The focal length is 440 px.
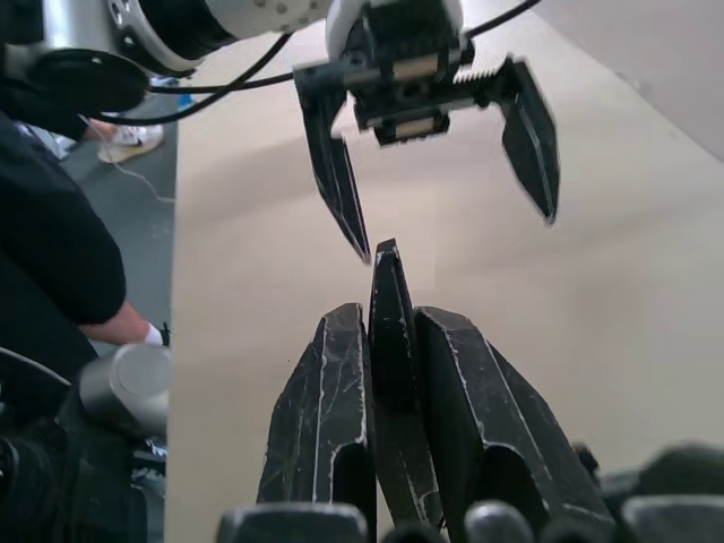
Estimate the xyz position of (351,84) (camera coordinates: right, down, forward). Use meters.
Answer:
(-0.004, -0.075, 0.176)

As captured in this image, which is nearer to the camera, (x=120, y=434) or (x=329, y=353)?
(x=329, y=353)

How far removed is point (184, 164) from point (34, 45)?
17.9cm

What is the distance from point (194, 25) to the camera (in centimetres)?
24.3

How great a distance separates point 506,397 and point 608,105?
366 millimetres

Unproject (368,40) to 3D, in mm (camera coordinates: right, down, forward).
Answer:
(2, -88, 168)

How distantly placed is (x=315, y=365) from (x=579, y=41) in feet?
1.53

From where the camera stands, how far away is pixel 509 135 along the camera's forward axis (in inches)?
8.15

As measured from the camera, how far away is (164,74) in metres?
0.27

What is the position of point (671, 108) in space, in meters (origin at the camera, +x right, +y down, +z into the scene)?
(0.236, -0.125, 0.333)

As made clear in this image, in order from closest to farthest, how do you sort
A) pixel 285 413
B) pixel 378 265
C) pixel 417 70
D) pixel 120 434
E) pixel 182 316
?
pixel 285 413
pixel 378 265
pixel 417 70
pixel 182 316
pixel 120 434

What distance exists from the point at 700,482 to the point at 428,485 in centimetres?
14.2

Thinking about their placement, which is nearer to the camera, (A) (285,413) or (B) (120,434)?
(A) (285,413)

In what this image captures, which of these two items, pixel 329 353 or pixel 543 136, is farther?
pixel 543 136

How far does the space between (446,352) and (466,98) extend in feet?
0.53

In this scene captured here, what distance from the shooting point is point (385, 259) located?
0.09 m

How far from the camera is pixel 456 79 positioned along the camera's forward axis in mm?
193

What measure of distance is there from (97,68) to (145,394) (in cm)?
26.7

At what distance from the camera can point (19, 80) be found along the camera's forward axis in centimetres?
24.0

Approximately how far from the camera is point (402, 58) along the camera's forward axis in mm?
170

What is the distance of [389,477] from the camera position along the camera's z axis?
0.08 m

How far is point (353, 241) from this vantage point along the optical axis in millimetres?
196

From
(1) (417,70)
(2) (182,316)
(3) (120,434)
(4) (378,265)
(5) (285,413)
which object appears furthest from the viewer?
(3) (120,434)
